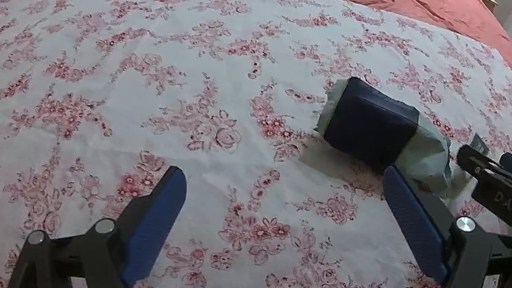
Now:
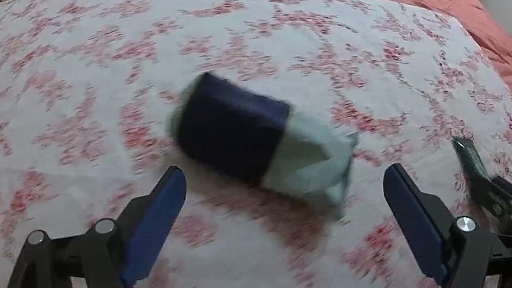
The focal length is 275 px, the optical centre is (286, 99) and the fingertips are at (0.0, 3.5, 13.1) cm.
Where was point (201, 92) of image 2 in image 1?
[349, 92]
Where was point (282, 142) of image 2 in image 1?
[414, 137]
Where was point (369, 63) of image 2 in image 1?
[442, 84]
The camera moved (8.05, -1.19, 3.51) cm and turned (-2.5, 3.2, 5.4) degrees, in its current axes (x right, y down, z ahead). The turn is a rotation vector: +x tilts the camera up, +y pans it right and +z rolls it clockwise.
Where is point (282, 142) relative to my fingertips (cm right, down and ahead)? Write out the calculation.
Match in image 1: (414, 137)
Lens distortion: too large to triangulate
Depth by eye ≈ 14.0 cm
Right of the camera = (x - centre x) × depth / focal length = (282 - 286) × 14.0 / 275 = -0.2 cm
Down from the camera = (y - centre y) × depth / focal length = (142 - 99) × 14.0 / 275 = 2.2 cm
From the fingertips = (right, down, depth) - fingertips = (-0.2, 2.2, 14.0) - (0.0, 3.5, 13.1) = (-0.2, -1.3, 0.9) cm
Between the fingers? maybe
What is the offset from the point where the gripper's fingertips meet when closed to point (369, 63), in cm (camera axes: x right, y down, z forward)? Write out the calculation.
Match in image 1: (442, 84)
Lens distortion: too large to triangulate
Depth by eye ≈ 25.1 cm
Right of the camera ≈ 7.8 cm
Down from the camera ≈ -3.3 cm
From the fingertips = (right, down, depth) - fingertips = (7.8, -3.3, 25.1) - (0.0, 3.5, 13.1) = (7.8, -6.8, 12.0) cm
Between the fingers? no
